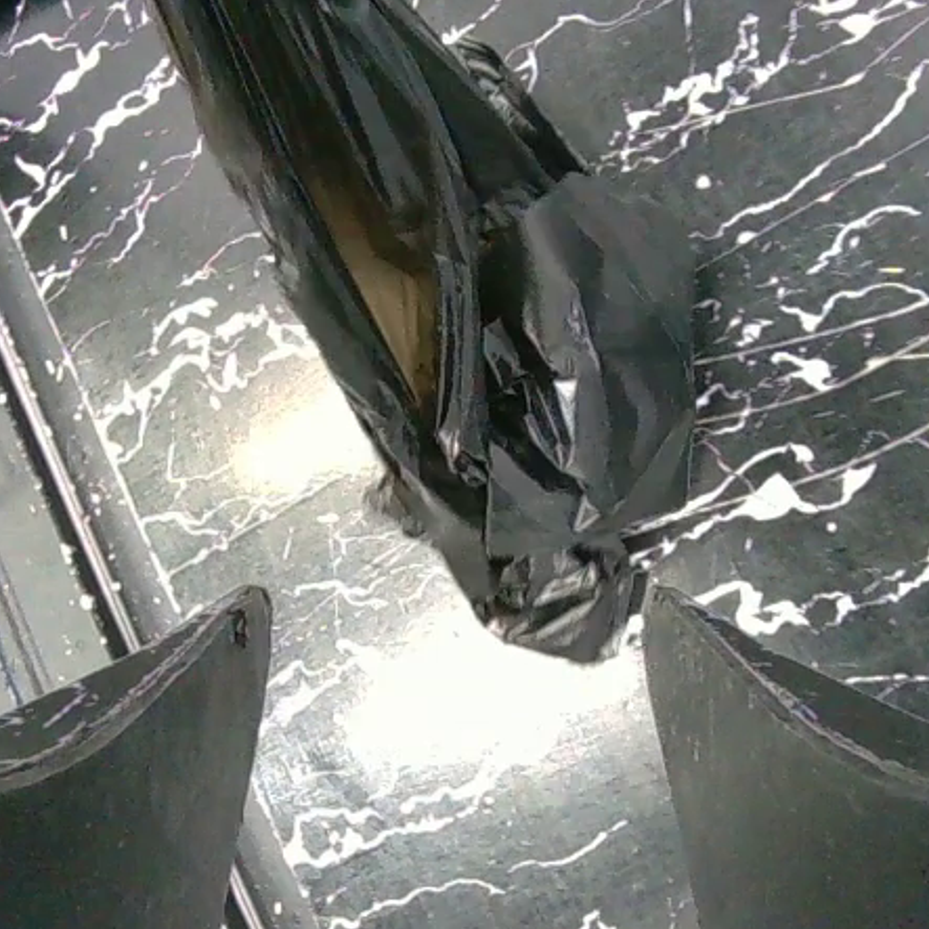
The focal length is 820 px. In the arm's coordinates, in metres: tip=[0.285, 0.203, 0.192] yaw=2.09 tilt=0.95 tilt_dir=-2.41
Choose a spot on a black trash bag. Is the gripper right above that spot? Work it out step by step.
Black trash bag: pixel (506, 389)
Spot straight below the gripper: (582, 576)
Gap right in the picture ≈ -0.009 m
Gap up in the picture ≈ 0.053 m
Picture right, in the arm's axes = (cos(yaw), sin(yaw)) = (cos(2.09), sin(2.09)) = (-0.496, 0.868)
Picture up, in the arm's axes = (-sin(yaw), cos(yaw)) = (-0.868, -0.496)
Move = gap right × picture right + gap up × picture up = -0.009 × (-0.496, 0.868) + 0.053 × (-0.868, -0.496) = (-0.042, -0.034) m
Target = tip + move = (0.285, 0.203) + (-0.042, -0.034) = (0.243, 0.169) m
Length of the move = √((-0.042)² + (-0.034)²) = 0.054 m
Lined up (within 0.02 m)? 0.054 ≥ 0.02, so no
